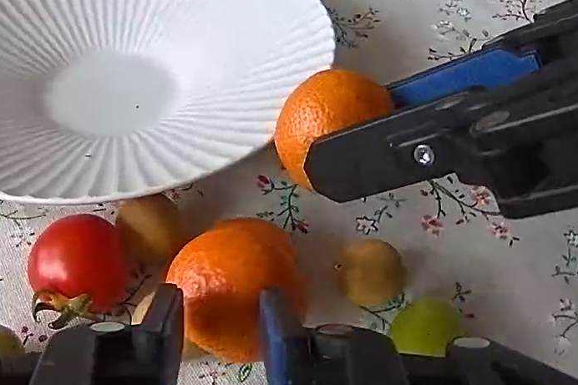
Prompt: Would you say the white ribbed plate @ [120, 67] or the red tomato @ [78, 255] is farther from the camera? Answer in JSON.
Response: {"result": "white ribbed plate"}

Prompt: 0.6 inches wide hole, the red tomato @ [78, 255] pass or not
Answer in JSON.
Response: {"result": false}

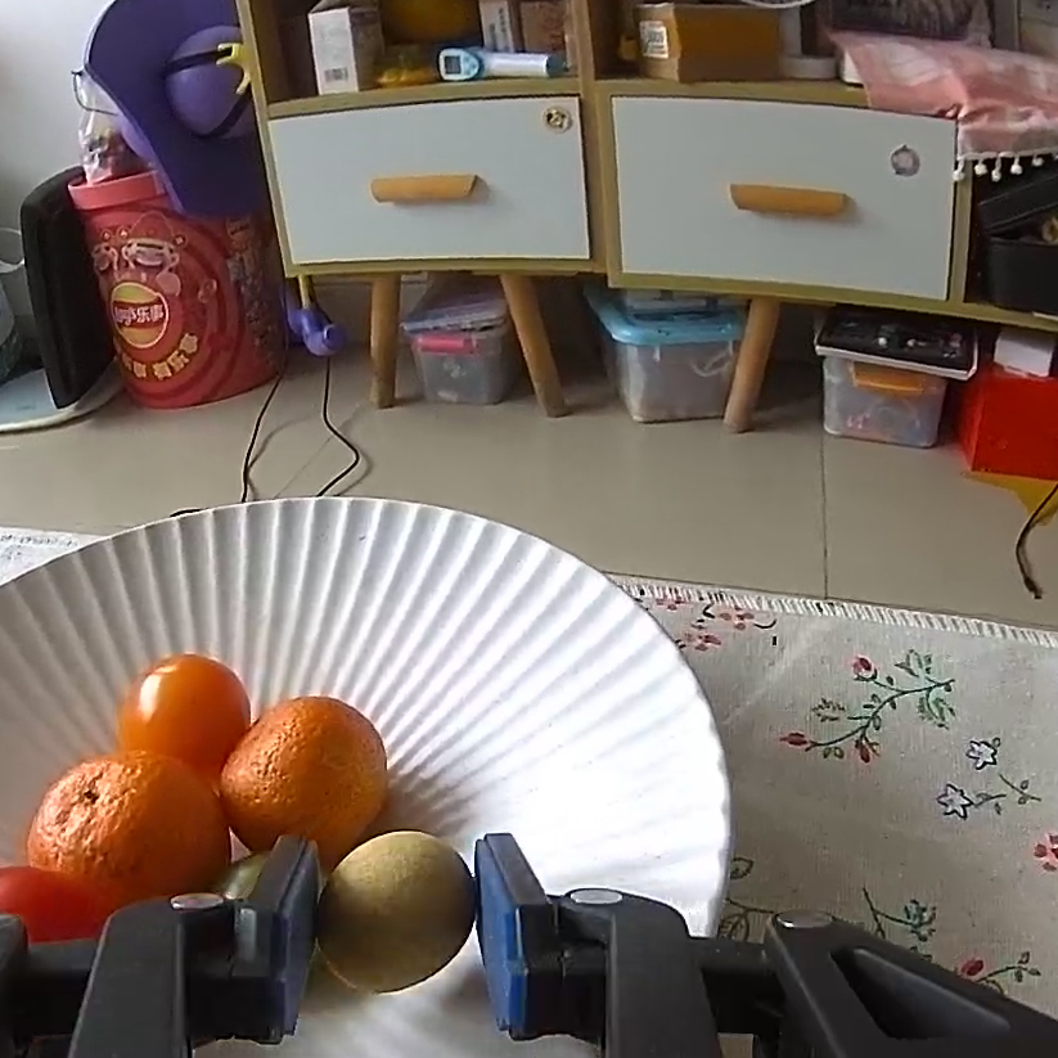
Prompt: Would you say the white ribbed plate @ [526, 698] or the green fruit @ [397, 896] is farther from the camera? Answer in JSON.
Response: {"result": "white ribbed plate"}

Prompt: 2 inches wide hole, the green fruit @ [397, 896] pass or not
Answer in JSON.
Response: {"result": true}

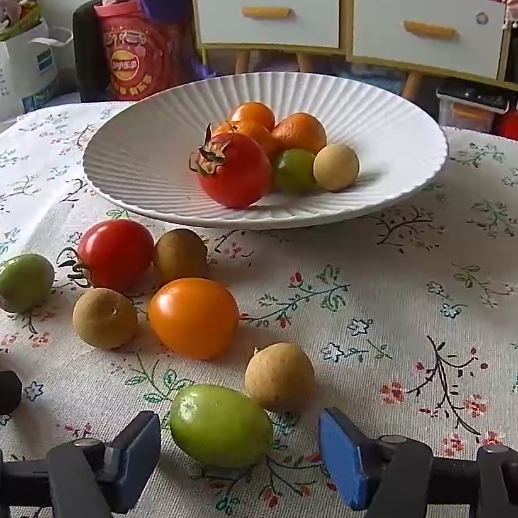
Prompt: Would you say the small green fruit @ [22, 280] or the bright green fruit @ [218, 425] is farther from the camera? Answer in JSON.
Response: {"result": "small green fruit"}

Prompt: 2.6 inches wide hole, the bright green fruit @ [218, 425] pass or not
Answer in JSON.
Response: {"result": true}

